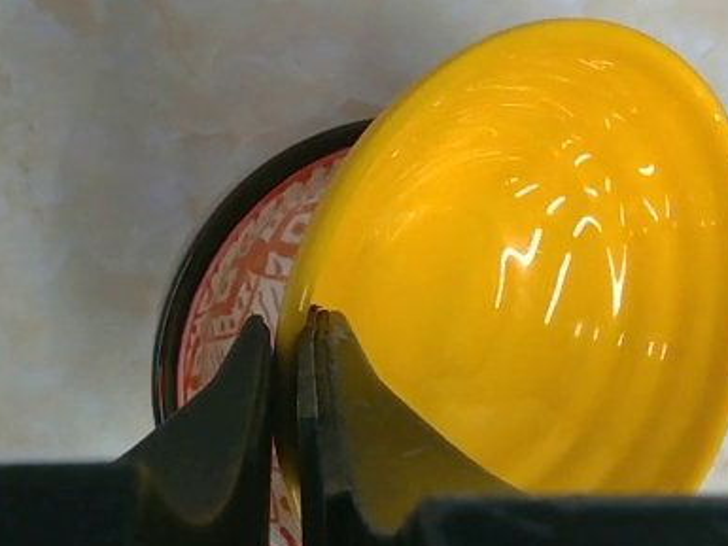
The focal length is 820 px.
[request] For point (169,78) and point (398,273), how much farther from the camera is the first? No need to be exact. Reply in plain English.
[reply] 6 cm.
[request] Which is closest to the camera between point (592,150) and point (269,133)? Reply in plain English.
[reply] Point (592,150) is the nearer one.
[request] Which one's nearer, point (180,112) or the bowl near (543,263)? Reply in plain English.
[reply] The bowl near (543,263), it seems.
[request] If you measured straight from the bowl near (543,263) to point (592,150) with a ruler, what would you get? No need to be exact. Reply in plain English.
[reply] Roughly 3 cm.
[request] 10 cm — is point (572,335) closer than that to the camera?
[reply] nope
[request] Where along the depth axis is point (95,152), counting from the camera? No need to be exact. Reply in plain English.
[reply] Roughly 24 cm.
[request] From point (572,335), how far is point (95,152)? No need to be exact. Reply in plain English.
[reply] Looks like 14 cm.
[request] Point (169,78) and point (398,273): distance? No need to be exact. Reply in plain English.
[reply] About 11 cm, straight-line.
